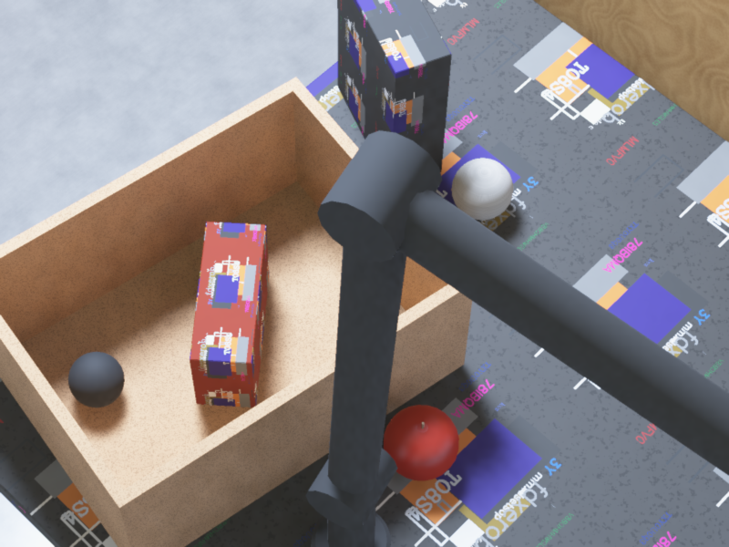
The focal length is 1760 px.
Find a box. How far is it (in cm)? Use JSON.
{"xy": [230, 314], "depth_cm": 174.7}
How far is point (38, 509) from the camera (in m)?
1.749
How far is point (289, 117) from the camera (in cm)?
183.7
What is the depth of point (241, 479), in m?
1.694
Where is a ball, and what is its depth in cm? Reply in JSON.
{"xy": [482, 189], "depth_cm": 187.5}
